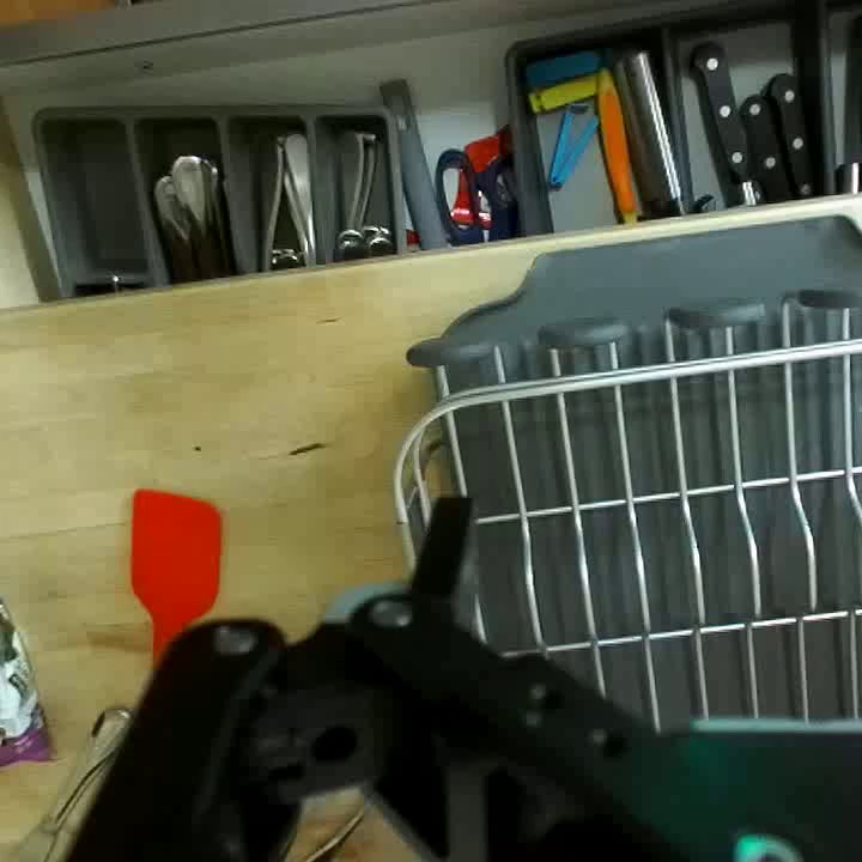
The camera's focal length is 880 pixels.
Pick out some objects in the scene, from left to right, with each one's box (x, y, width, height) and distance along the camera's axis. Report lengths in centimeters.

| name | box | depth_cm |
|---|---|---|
| silver spoon | [14, 706, 118, 156] | 59.8 |
| gray cutlery tray | [34, 105, 372, 193] | 64.9 |
| red spatula | [130, 490, 91, 172] | 55.5 |
| silver spoon | [283, 134, 34, 131] | 65.4 |
| black handled knife | [691, 42, 68, 163] | 63.0 |
| black handled knife | [739, 95, 58, 107] | 63.3 |
| black handled knife | [765, 73, 57, 126] | 62.2 |

